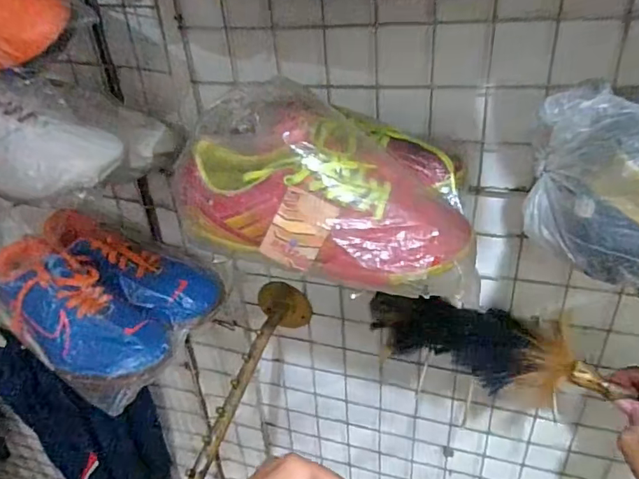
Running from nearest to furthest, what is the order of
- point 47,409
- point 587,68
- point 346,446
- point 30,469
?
point 587,68
point 346,446
point 47,409
point 30,469

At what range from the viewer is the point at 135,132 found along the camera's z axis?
1.526ft

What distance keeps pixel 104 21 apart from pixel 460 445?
699mm

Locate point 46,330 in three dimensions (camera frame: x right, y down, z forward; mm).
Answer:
(-281, 94, 507)

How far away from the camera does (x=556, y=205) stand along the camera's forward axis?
1.024 feet

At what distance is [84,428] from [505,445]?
75.6 cm

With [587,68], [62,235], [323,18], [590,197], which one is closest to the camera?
[590,197]

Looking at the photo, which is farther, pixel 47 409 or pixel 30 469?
pixel 30 469

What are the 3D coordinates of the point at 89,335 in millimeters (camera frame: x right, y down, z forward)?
(-231, 96, 493)

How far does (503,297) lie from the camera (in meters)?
0.533

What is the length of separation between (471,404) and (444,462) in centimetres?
14.0

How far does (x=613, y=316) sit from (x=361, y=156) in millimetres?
325

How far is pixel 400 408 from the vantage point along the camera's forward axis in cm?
69.0

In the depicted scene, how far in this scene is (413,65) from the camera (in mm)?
436

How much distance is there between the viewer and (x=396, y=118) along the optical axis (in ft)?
1.515

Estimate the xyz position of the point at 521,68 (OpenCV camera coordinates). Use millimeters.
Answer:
(171, -145, 405)

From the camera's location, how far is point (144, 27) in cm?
49.2

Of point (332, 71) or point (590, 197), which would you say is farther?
point (332, 71)

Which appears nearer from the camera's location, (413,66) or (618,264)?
(618,264)

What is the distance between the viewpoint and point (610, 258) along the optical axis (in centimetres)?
28.9

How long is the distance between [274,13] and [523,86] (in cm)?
23.3

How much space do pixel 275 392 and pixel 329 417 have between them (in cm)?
9.2

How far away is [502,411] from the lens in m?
0.632
